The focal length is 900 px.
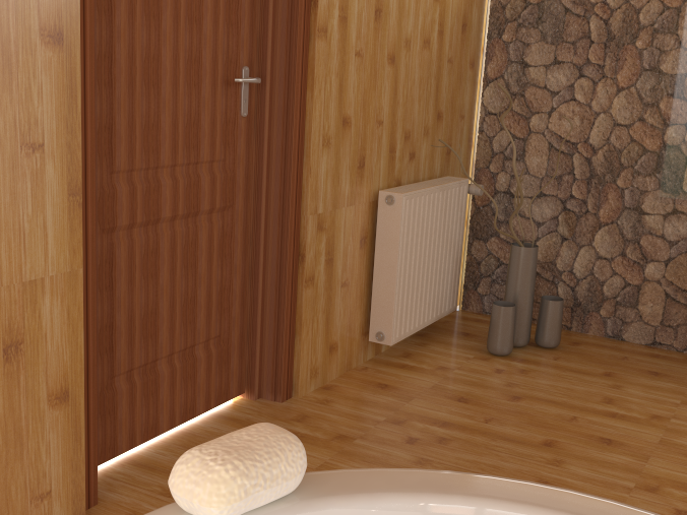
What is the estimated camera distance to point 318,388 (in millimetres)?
3292

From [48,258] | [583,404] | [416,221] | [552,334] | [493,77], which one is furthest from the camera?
[493,77]

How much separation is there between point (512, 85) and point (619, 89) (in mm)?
482

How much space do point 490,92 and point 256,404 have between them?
1.95 metres

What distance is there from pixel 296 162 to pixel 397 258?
670mm

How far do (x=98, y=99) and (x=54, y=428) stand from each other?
2.74 feet

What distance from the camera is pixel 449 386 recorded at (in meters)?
3.39

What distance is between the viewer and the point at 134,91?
2448 mm

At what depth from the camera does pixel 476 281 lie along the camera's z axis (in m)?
4.38

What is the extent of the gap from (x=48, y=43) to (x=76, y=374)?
779 millimetres

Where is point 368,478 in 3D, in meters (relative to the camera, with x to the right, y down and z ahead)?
(0.03, 0.27, 1.08)

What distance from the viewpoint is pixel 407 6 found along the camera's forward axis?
11.3ft

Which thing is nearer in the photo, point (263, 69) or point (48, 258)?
point (48, 258)

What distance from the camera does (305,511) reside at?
1.01m

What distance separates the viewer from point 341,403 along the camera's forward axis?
3159mm

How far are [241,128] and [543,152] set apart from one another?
1748 mm

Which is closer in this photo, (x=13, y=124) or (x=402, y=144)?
(x=13, y=124)

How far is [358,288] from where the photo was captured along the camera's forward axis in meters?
3.46

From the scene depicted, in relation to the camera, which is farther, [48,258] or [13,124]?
[48,258]

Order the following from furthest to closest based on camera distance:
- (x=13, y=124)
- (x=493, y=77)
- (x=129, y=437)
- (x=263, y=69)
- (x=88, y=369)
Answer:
(x=493, y=77), (x=263, y=69), (x=129, y=437), (x=88, y=369), (x=13, y=124)

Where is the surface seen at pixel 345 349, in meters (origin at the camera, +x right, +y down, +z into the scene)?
(0.01, 0.35, 3.44)

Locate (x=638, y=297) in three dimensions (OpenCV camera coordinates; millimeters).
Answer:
(1321, 178, 4014)

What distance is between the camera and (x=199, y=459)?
3.12 feet
